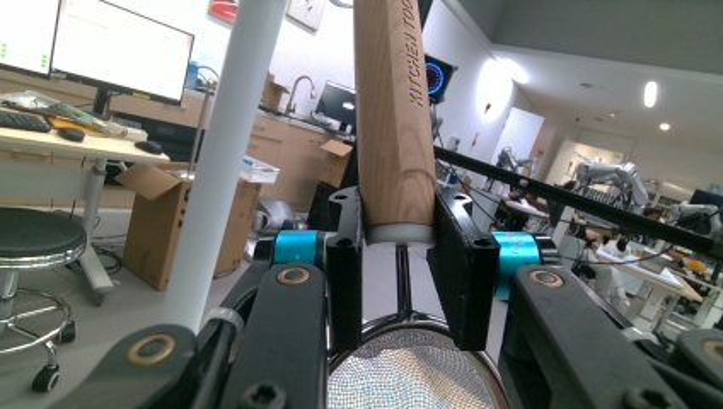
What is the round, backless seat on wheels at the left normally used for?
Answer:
It is used for sitting on, for example while working at a desk.
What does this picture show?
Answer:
A black robotic gripper holds a kitchen utensil by its handle in a lab-like room with desks, monitors, a stool and robot arms in the background.
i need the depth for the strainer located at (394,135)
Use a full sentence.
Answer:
The camera sees the strainer located at (394,135) at a depth of 0.11 m.
